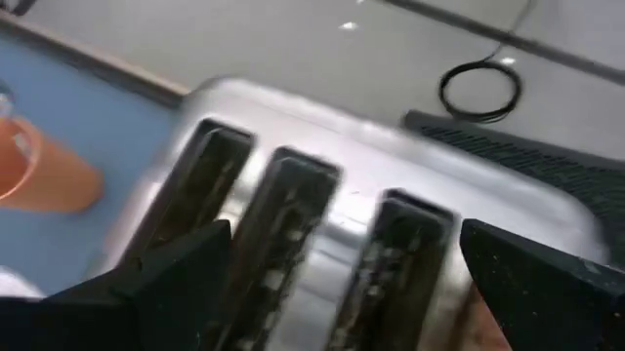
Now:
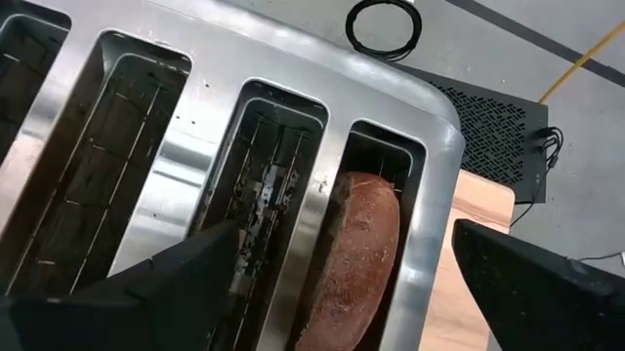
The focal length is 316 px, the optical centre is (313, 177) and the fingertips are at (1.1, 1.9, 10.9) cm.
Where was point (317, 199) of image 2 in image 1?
[455, 290]
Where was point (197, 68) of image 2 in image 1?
[350, 178]
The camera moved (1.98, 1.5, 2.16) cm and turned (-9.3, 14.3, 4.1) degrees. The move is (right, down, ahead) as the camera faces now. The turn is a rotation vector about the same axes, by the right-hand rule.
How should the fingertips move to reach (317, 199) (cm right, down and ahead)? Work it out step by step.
Match in image 1: (455, 290)
Lens distortion: small
Without the rotation = (455, 290) rotated by (9.3, -14.3, -4.1) degrees = (369, 222)
Shift in x = 369 - 317 = 52 px
Pixels from centre = 369 - 313 = 56 px
Depth = (focal length * move right - pixels from centre * move ahead) / shift = (316 * 1.98 - 56 * 2.16) / 52 = (625.68 - 120.96) / 52 = 504.72 / 52 = 9.7 cm
Right of the camera = (x - centre x) * depth / focal length = (317 - 313) * 9.7 / 316 = 0.1 cm
Down from the camera = (y - centre y) * depth / focal length = (199 - 177) * 9.7 / 316 = 0.7 cm
Offset = (right, down, depth) - fingertips = (0.1, 0.7, 9.7) - (1.1, 1.9, 10.9) = (-1.0, -1.2, -1.2) cm
Between the fingers? maybe
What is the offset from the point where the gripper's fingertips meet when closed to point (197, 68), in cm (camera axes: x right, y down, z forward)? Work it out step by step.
Match in image 1: (350, 178)
Lens distortion: small
Without the rotation = (350, 178) rotated by (9.3, -14.3, -4.1) degrees = (269, 126)
Shift in x = 269 - 197 = 72 px
Pixels from centre = 269 - 313 = -44 px
Depth = (focal length * move right - pixels from centre * move ahead) / shift = (316 * 1.98 - (-44) * 2.16) / 72 = (625.68 - (-95.04)) / 72 = 720.72 / 72 = 10.0 cm
Right of the camera = (x - centre x) * depth / focal length = (197 - 313) * 10.0 / 316 = -3.7 cm
Down from the camera = (y - centre y) * depth / focal length = (68 - 177) * 10.0 / 316 = -3.4 cm
Offset = (right, down, depth) - fingertips = (-3.7, -3.4, 10.0) - (1.1, 1.9, 10.9) = (-4.8, -5.3, -0.9) cm
Between the fingers? no
